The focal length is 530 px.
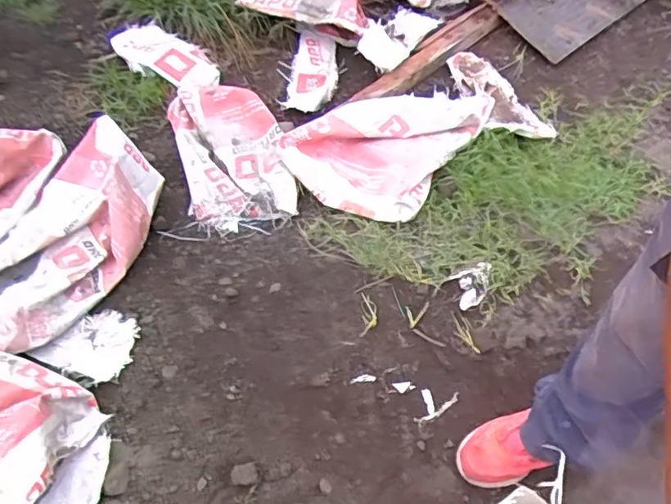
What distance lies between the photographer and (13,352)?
93.0cm

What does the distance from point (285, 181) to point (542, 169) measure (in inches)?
23.59

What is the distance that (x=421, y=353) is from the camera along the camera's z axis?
1020 mm

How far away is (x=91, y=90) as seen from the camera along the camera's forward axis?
1.319 metres

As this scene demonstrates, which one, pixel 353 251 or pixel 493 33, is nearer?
pixel 353 251

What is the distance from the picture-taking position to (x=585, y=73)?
4.562 ft

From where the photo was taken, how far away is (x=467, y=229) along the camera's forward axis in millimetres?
1181

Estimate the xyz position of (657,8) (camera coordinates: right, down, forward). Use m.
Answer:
(0.902, -0.682, 1.486)

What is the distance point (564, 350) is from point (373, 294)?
38.0cm

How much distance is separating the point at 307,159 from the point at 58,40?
0.765m

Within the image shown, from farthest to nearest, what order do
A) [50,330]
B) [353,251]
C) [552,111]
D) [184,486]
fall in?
[552,111] → [353,251] → [50,330] → [184,486]

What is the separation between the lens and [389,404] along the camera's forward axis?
97.5cm

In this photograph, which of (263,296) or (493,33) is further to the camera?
(493,33)

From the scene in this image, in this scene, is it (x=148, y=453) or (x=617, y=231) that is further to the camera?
(x=617, y=231)

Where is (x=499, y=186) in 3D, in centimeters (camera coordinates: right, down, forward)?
(37.8, -15.0, 122.1)

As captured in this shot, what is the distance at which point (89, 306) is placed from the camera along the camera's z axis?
1.037 meters

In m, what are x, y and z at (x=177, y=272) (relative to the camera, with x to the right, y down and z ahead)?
(-0.329, 0.043, 1.103)

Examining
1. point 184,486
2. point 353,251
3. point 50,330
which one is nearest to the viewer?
point 184,486

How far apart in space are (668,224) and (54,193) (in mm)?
1086

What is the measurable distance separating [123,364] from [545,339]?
80.6cm

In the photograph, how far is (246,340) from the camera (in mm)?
1015

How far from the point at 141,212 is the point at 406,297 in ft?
1.861

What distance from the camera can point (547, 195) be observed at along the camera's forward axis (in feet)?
3.968
